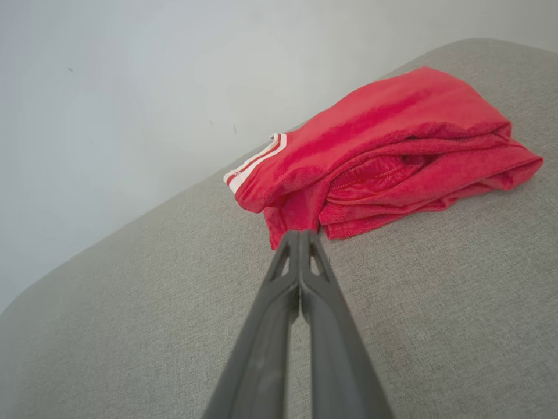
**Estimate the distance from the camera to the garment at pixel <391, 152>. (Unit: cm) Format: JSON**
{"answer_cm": 19.0}

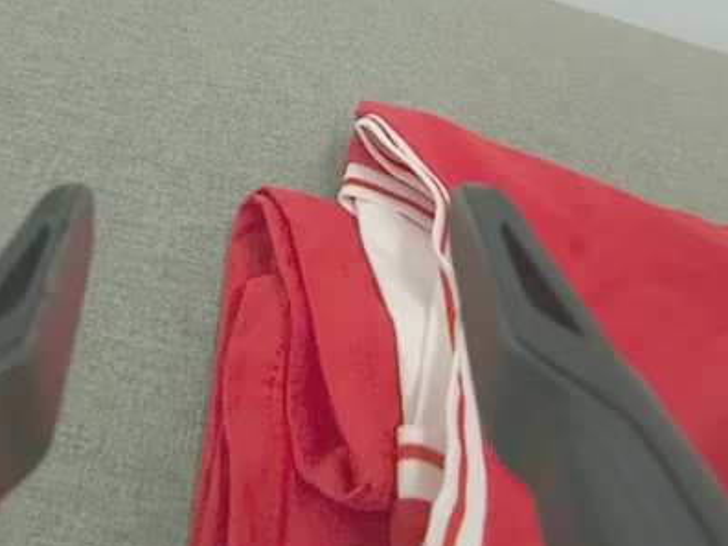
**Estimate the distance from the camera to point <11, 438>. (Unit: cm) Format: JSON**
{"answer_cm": 7.7}

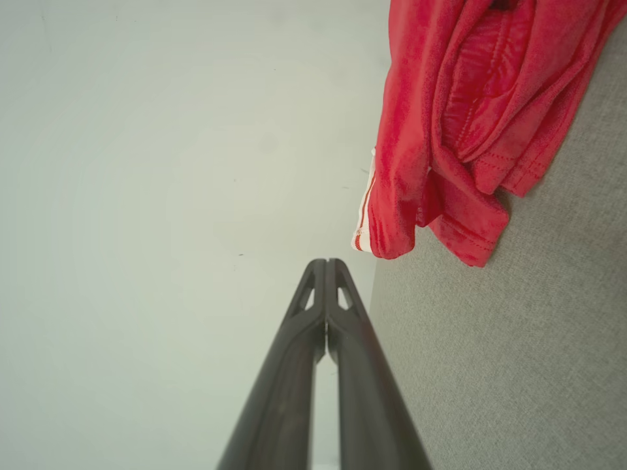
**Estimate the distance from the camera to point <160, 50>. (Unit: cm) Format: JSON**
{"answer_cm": 49.2}

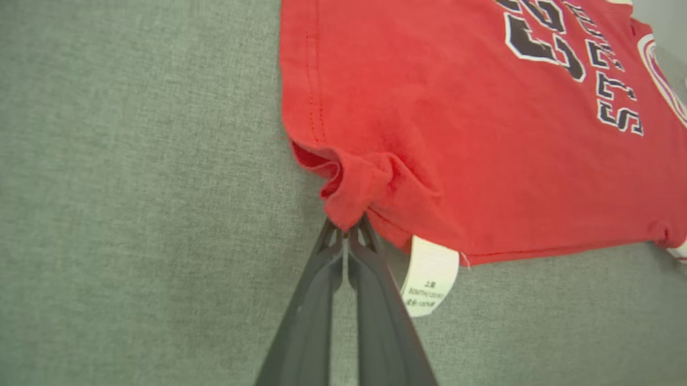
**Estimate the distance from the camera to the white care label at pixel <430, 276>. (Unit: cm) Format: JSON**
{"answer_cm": 9.8}

